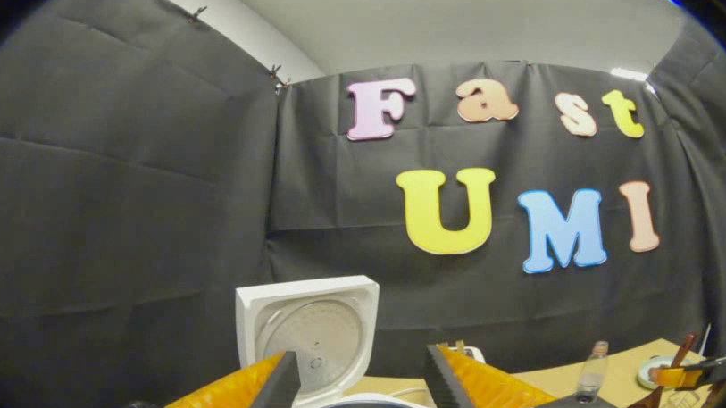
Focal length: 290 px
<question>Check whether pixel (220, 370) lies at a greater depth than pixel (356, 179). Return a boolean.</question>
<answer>false</answer>
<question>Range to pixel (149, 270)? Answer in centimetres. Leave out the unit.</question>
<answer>61.5</answer>
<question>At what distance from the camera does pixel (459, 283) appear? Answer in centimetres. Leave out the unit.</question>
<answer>89.3</answer>
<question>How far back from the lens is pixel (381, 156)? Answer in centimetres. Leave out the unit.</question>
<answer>112.9</answer>
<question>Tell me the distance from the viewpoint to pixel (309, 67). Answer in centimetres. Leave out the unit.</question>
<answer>299.2</answer>
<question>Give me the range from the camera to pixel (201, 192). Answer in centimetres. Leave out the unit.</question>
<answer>86.3</answer>
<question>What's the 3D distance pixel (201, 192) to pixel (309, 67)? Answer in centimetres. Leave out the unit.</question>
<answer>278.8</answer>
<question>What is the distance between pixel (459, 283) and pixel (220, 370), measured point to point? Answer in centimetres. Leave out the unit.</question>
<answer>90.1</answer>
